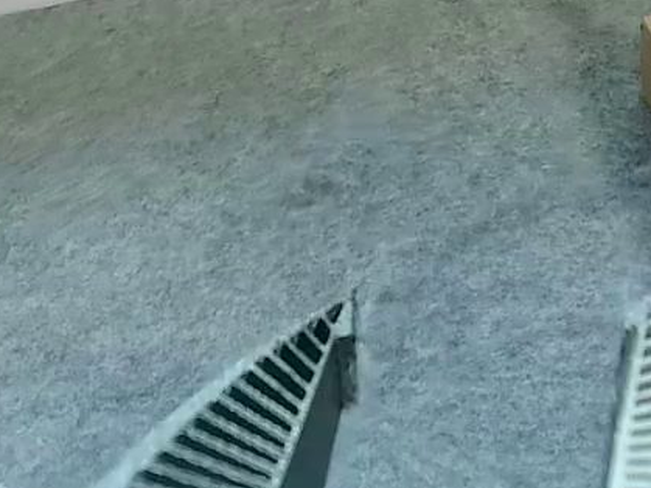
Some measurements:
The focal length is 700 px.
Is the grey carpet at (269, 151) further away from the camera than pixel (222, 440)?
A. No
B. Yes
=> B.
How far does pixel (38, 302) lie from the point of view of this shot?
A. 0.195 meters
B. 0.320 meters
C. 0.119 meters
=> B.
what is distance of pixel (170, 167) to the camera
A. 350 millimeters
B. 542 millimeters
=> A.
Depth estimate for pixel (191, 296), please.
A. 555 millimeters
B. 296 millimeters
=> B.
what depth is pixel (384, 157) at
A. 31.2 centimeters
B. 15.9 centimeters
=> A.
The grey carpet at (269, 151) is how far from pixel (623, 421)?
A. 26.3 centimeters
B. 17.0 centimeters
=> A.
